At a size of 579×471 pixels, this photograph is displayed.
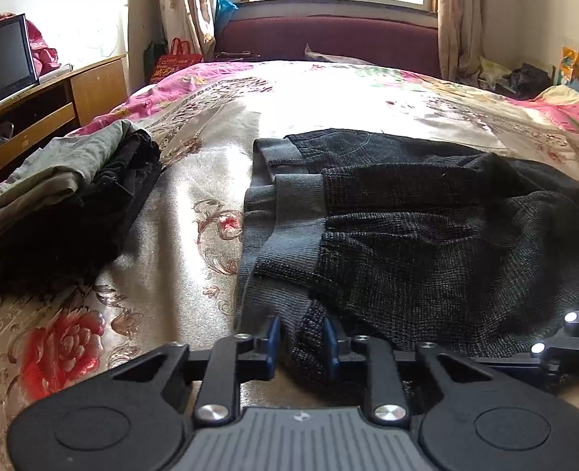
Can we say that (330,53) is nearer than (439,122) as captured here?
No

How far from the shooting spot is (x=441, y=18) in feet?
5.083

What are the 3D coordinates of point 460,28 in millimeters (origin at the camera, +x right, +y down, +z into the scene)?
(1227, -1552, 1569)

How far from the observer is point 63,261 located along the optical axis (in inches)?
8.47

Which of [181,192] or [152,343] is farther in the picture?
[181,192]

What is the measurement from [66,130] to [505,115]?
1.546 meters

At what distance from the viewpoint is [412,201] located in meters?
0.245

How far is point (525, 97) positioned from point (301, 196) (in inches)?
68.62

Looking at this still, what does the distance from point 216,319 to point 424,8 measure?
2610mm

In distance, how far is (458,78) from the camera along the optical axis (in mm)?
1781

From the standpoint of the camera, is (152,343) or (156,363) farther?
(152,343)

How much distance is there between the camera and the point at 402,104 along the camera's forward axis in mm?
604

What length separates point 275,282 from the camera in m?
0.182

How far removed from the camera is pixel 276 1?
1.816 metres

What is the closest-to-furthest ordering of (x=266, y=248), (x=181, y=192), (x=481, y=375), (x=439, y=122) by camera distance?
(x=481, y=375)
(x=266, y=248)
(x=181, y=192)
(x=439, y=122)

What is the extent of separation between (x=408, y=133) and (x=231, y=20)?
2182mm

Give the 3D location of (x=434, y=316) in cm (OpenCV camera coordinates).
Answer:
(8.9, 4.9, 16.8)

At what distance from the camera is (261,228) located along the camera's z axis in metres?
0.234

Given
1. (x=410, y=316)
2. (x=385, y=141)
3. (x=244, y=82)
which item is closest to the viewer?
(x=410, y=316)

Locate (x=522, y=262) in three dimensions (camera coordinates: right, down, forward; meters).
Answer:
(0.188, 0.019, 0.191)

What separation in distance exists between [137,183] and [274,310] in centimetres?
20.9

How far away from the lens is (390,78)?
34.78 inches

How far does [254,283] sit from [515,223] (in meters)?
0.241
